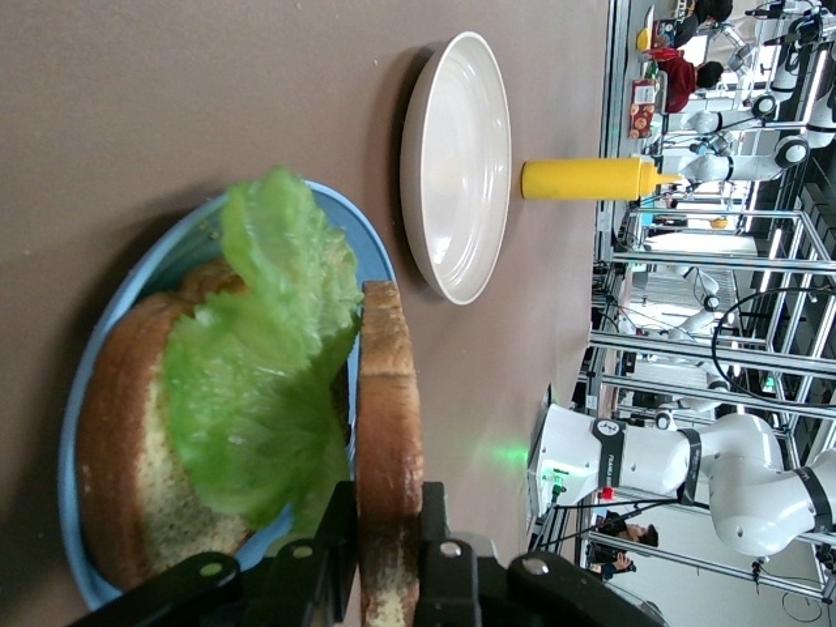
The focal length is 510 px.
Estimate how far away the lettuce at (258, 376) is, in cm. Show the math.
Actual size ≈ 11.8 cm
Opposite edges: (248, 521), (274, 172)
Apparent size = √((274 − 248)² + (521 − 172)²) = 350 px
Depth = focal length × actual size / apparent size = 510 × 11.8 / 350 = 17.2 cm
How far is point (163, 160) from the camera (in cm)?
18.4
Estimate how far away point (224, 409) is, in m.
0.156
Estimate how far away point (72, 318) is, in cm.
16.0
